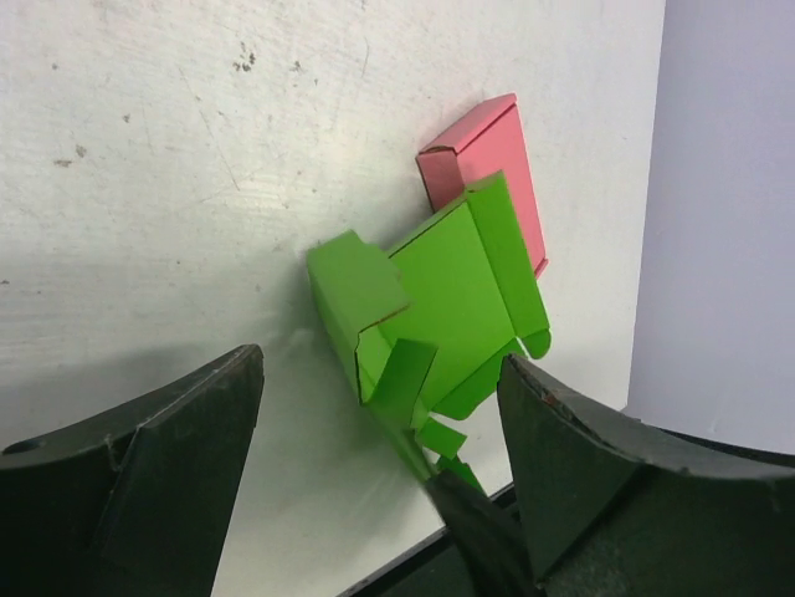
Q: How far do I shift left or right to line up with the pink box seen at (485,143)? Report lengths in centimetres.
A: The lateral offset of the pink box seen at (485,143) from the gripper fingertips is 5.5 cm to the right.
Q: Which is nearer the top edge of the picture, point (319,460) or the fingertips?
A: The fingertips are nearer the top of the picture than point (319,460).
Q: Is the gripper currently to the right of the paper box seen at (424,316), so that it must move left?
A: No
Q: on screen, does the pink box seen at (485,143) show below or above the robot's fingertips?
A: The pink box seen at (485,143) appears above the robot's fingertips in the photo.
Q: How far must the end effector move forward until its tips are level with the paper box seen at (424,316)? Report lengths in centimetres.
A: Ignoring sideways offset, the paper box seen at (424,316) is ahead of the fingertips along the tool axis by 8.7 cm.
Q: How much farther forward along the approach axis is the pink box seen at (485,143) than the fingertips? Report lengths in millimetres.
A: The axial distance from the jaws to the pink box seen at (485,143) is 174 mm.
